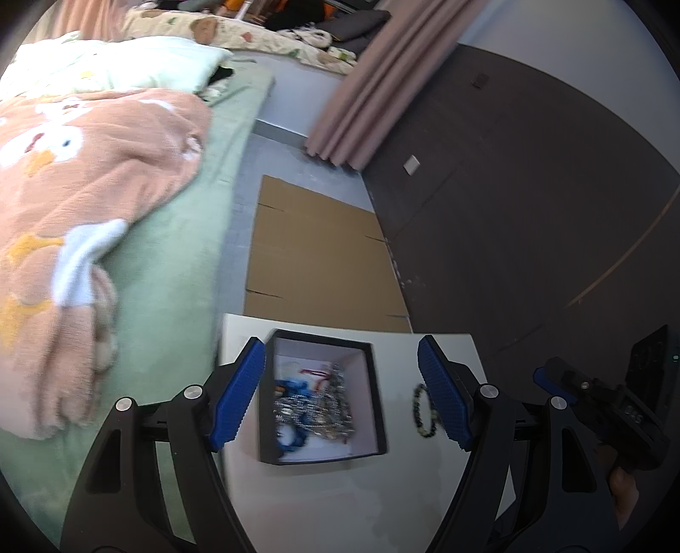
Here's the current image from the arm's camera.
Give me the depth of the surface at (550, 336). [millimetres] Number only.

579

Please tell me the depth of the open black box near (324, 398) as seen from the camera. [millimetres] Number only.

258

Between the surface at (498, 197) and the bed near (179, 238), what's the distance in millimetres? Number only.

1008

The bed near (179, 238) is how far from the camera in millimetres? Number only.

291

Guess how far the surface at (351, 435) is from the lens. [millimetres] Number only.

247

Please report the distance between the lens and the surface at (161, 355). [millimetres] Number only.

203

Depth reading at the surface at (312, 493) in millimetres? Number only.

190

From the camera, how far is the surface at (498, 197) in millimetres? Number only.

839

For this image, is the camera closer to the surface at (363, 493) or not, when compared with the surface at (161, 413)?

nope

